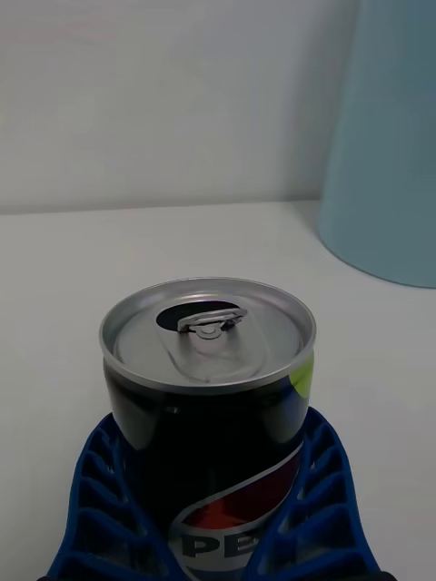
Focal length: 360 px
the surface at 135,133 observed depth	0.33 m
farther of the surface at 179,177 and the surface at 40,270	the surface at 179,177
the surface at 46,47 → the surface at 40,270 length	0.18 m
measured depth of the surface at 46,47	0.28 m
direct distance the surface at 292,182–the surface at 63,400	0.30 m
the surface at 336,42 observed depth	0.30 m
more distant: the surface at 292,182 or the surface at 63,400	the surface at 292,182
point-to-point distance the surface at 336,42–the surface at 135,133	0.19 m
